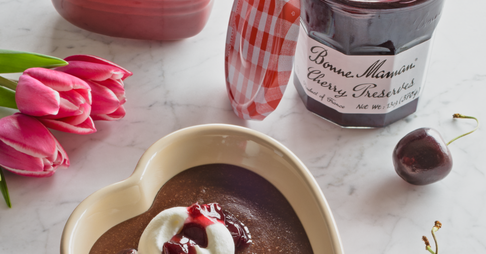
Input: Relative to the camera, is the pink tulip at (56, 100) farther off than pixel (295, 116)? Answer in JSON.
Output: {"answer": false}
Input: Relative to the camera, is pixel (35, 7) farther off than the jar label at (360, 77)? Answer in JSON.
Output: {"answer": true}
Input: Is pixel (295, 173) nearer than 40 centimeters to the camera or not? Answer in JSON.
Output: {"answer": true}
